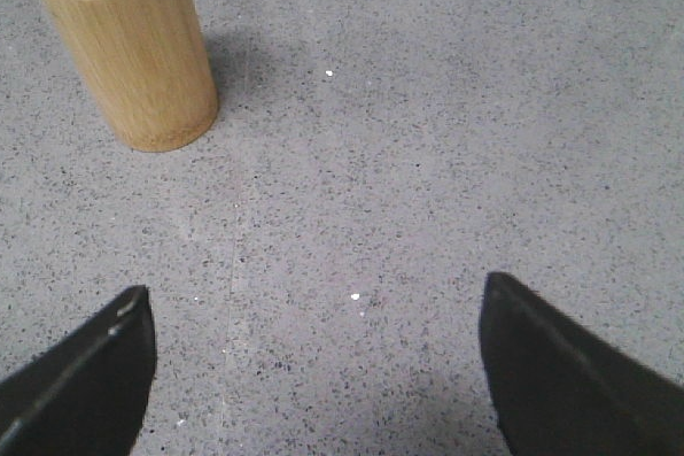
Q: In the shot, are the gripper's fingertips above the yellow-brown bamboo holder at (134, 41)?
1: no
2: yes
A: 1
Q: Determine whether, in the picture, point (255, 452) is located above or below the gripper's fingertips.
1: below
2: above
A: 1
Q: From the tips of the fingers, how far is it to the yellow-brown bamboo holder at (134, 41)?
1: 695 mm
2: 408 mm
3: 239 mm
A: 3
